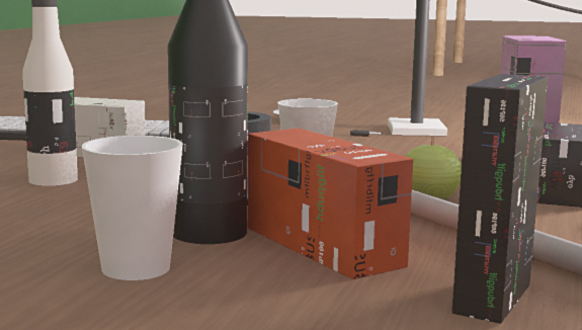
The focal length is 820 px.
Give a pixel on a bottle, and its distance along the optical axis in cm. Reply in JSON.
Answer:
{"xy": [49, 99], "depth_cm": 96.9}

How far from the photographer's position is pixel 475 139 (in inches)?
23.50

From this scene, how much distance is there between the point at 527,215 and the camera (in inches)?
25.63

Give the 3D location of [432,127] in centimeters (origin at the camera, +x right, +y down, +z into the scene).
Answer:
(22.9, -6.1, 134.8)

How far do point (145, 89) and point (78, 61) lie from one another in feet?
2.391

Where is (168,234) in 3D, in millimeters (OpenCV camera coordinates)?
(-104, 59, 692)

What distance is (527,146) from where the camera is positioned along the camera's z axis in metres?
0.620

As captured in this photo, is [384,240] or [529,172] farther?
[384,240]

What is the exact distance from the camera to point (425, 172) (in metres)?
0.919

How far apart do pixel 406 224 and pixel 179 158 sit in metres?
0.204

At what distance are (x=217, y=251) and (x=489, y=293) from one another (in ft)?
0.855

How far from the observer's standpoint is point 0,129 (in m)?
1.275

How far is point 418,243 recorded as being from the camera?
79.8 cm

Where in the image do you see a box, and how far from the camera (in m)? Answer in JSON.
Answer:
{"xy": [331, 199], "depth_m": 0.709}

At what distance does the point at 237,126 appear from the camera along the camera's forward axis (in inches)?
30.34

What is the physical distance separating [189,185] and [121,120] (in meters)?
0.385

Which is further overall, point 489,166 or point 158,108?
point 158,108

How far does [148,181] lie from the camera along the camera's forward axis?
65.9 centimetres

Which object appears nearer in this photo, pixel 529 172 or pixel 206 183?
pixel 529 172

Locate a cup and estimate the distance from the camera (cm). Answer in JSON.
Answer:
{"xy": [134, 202], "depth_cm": 66.1}
